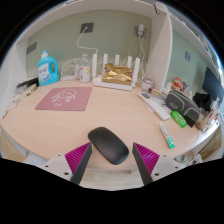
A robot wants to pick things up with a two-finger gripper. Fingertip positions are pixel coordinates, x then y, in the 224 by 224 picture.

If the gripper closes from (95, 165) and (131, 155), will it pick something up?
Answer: No

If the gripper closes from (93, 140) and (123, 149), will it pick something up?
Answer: No

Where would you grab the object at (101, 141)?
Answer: [[91, 149], [124, 141]]

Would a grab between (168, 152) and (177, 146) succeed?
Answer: No

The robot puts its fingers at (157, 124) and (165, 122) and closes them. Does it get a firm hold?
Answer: No

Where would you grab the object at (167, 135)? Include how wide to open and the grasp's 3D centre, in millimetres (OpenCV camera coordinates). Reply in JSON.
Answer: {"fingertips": [[158, 138], [170, 132]], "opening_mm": 64, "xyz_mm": [170, 76, 236]}

